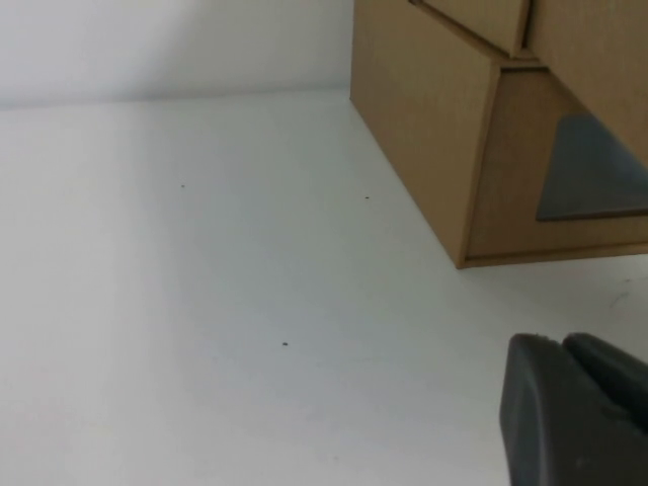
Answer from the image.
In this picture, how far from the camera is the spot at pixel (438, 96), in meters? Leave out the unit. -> 0.404
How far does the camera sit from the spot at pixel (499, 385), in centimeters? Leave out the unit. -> 31.5
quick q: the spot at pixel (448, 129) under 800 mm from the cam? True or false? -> true
